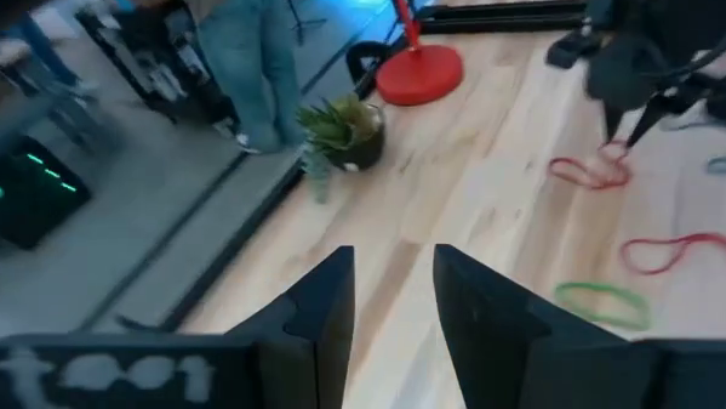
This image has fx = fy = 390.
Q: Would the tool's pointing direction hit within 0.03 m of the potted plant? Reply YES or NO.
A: NO.
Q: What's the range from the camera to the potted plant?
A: 0.497 m.
